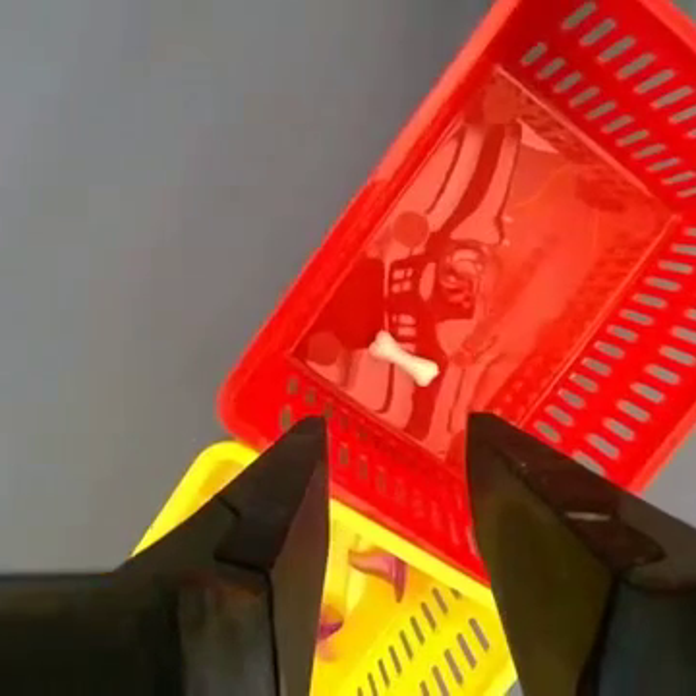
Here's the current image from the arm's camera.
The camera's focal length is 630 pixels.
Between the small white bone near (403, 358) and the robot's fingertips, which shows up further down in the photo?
The robot's fingertips
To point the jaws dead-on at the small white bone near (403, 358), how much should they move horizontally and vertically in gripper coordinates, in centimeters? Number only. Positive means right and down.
[1.3, 2.4]
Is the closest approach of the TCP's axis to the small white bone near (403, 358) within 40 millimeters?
Yes
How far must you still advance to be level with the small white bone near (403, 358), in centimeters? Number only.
10.6
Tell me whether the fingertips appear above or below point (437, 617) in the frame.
Above
